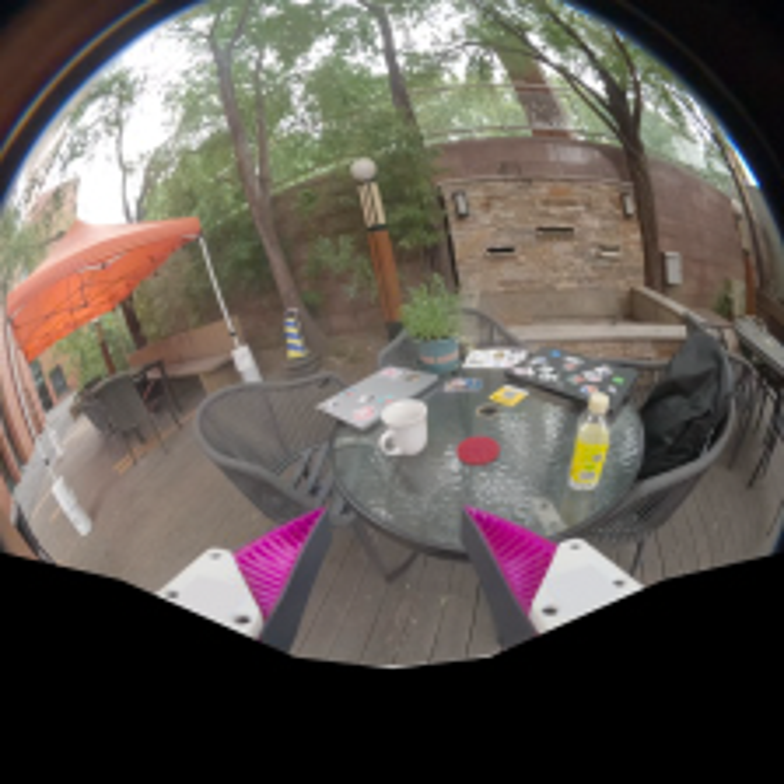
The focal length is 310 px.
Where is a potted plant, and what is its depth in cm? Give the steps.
Pixel: (432, 313)
Endpoints: (404, 325), (456, 325)
Apparent span = 456 - 404 = 52 px
Real span ≈ 16.4 cm
Distance from the camera = focal length · real span / apparent span = 310 · 16.4 / 52 = 97.8 cm
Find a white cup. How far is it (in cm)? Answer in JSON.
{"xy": [407, 439], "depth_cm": 61.4}
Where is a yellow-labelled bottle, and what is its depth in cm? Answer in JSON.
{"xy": [593, 442], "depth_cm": 41.6}
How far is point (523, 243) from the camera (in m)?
2.909
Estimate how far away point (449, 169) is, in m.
2.737
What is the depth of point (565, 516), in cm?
41.1
